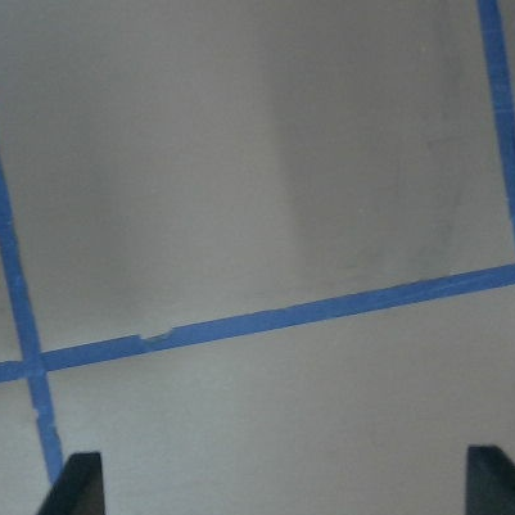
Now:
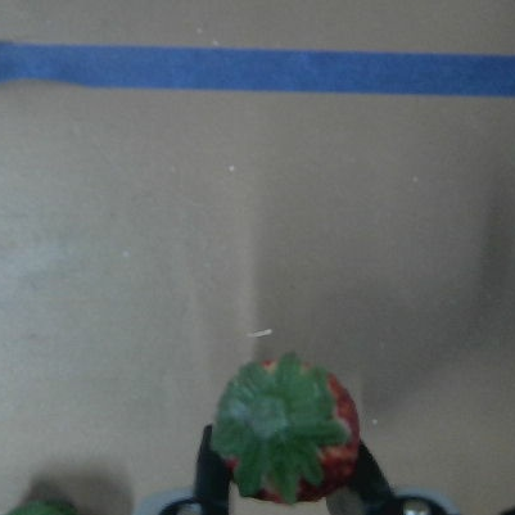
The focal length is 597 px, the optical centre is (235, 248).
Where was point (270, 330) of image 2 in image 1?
out of view
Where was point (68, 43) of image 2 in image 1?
out of view
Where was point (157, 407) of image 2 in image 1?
out of view
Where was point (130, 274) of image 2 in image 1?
out of view
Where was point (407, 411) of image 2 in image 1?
out of view
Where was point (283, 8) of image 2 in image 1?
out of view
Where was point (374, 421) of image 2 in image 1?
out of view
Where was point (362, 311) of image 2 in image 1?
out of view
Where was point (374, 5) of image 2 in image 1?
out of view
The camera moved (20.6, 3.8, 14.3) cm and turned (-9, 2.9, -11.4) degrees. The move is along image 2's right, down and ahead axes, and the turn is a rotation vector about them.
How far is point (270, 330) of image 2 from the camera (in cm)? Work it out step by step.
Same point in image 1: out of view, so can't triangulate
Estimated depth: about 16.7 cm
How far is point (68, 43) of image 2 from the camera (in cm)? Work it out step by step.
Same point in image 1: out of view, so can't triangulate
Estimated depth: about 14.7 cm
